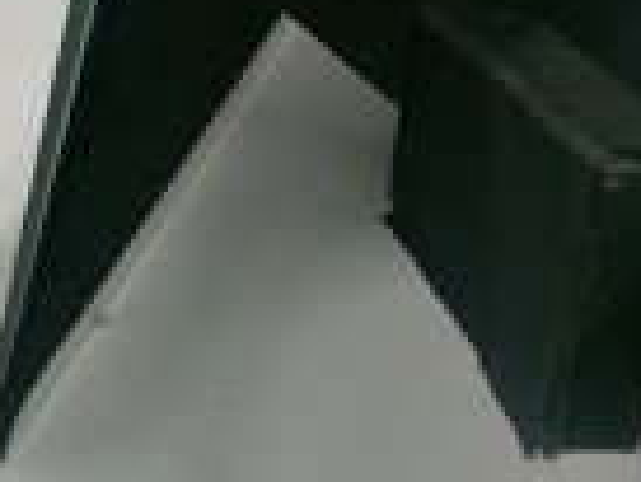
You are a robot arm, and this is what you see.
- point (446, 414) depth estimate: 198 mm
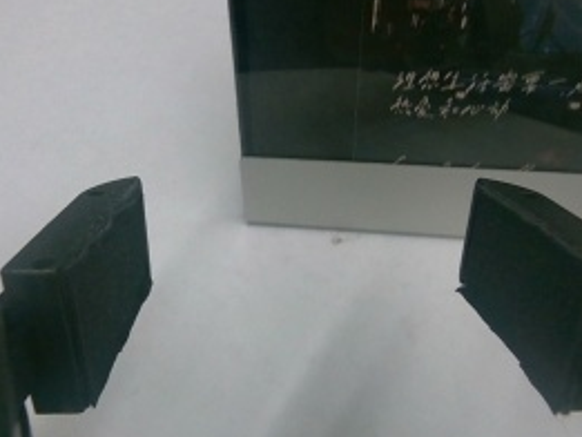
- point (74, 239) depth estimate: 80 mm
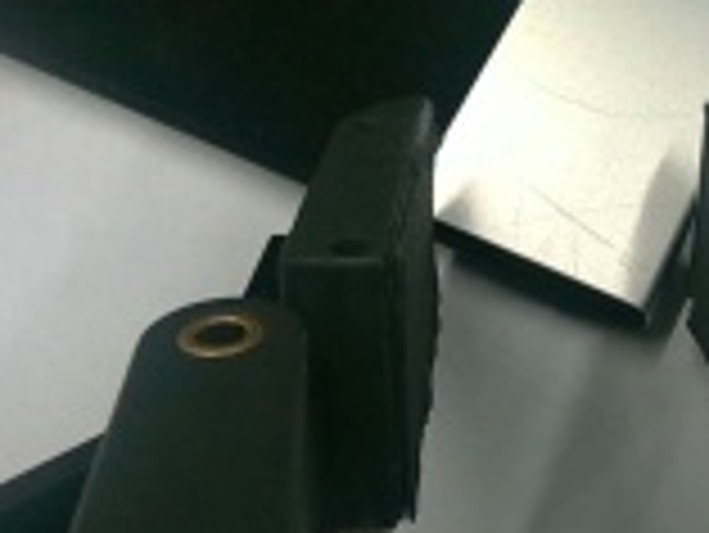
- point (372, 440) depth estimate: 76 mm
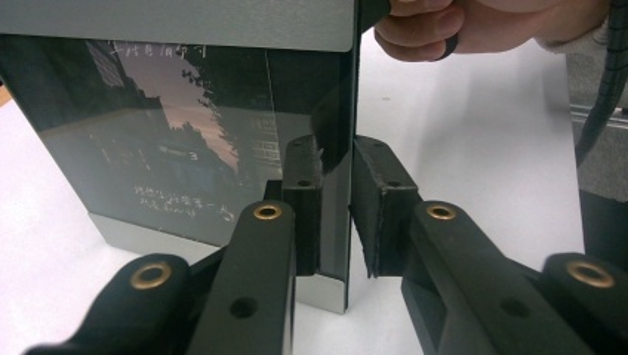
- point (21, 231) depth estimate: 225 mm
